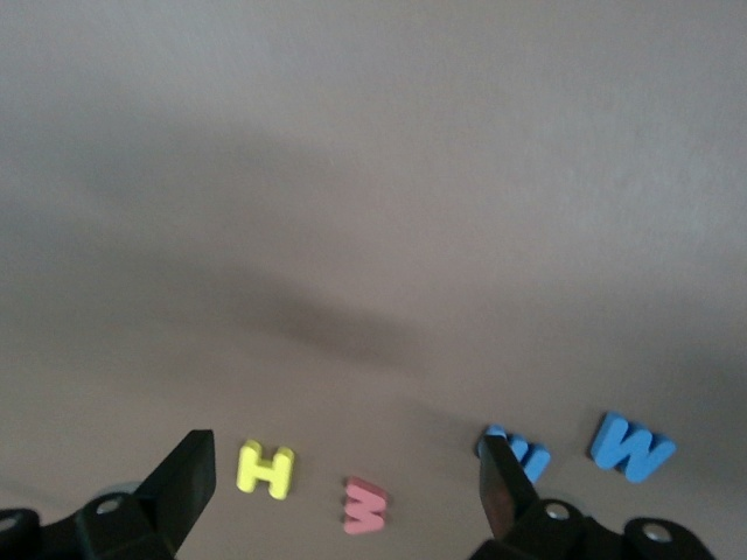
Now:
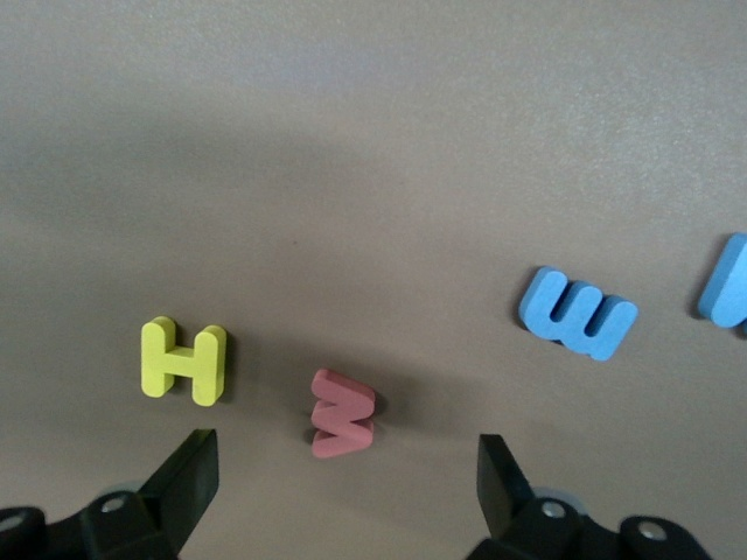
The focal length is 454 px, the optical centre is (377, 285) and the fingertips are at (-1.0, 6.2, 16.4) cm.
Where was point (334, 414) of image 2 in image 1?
[359, 507]
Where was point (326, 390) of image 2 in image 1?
[355, 492]
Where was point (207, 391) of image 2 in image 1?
[280, 490]
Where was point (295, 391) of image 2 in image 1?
[336, 492]
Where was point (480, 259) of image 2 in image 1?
[450, 418]
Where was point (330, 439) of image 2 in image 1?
[357, 522]
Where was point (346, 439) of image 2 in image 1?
[367, 523]
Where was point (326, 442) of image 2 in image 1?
[354, 524]
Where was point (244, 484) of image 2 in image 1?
[298, 549]
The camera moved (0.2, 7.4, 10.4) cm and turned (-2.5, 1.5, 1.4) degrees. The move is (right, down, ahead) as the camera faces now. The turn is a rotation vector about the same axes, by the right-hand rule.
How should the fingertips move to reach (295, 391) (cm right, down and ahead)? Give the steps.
Same point in image 1: (336, 492)
Lens distortion: small
With the camera's turn undone = (336, 492) rotated by (2.5, -1.5, -1.4) degrees = (330, 470)
Parallax in y = 470 - 391 = 79 px
Pixels from centre = 470 - 285 = 185 px
Depth = (focal length * move down - pixels from centre * move ahead) / parallax = (454 * 7.4 - 185 * 10.4) / 79 = (3359.6 - 1924) / 79 = 1435.6 / 79 = 18.2 cm
Right of the camera = (x - centre x) * depth / focal length = (295 - 377) * 18.2 / 454 = -3.3 cm
Down from the camera = (y - centre y) * depth / focal length = (391 - 285) * 18.2 / 454 = 4.2 cm
Offset = (right, down, depth) - fingertips = (-3.3, 4.2, 18.2) - (-1.0, 6.2, 16.4) = (-2.3, -2.0, 1.8) cm
Between the fingers? no
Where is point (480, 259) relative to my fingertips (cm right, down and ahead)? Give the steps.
Same point in image 1: (450, 418)
Lens distortion: small
With the camera's turn undone = (450, 418) rotated by (2.5, -1.5, -1.4) degrees = (440, 395)
Parallax in y = 395 - 259 = 136 px
Pixels from centre = 395 - 285 = 110 px
Depth = (focal length * move down - pixels from centre * move ahead) / parallax = (454 * 7.4 - 110 * 10.4) / 136 = (3359.6 - 1144) / 136 = 2215.6 / 136 = 16.3 cm
Right of the camera = (x - centre x) * depth / focal length = (480 - 377) * 16.3 / 454 = 3.7 cm
Down from the camera = (y - centre y) * depth / focal length = (259 - 285) * 16.3 / 454 = -0.9 cm
Offset = (right, down, depth) - fingertips = (3.7, -0.9, 16.3) - (-1.0, 6.2, 16.4) = (4.7, -7.1, -0.1) cm
Between the fingers? no
